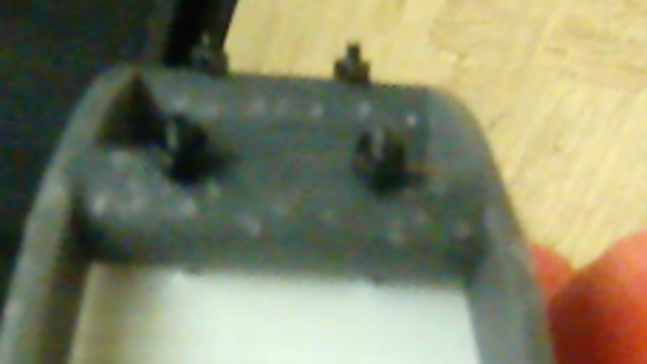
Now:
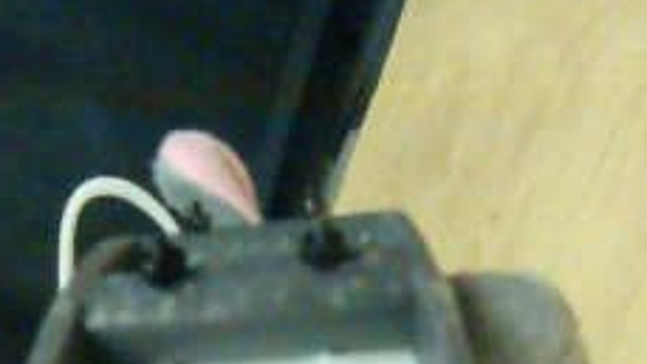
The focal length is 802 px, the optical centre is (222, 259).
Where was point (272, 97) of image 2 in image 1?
[152, 2]
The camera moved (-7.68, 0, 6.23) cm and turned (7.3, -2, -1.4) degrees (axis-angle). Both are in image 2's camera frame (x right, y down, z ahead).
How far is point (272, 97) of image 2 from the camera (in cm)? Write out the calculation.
In image 1: (152, 2)
Lens distortion: small
Corrected for the turn = (152, 2) rotated by (-7.3, 2, 1.4) degrees = (187, 110)
Parallax in x = 187 − 272 = -85 px
Pixels from centre = 187 − 222 = -35 px
Depth = (focal length × move right − pixels from centre × move ahead) / parallax = (802 × (-7.68) − (-35) × 6.23) / (-85) = (-6159.36 − (-218.05)) / (-85) = -5941.31 / (-85) = 69.9 cm
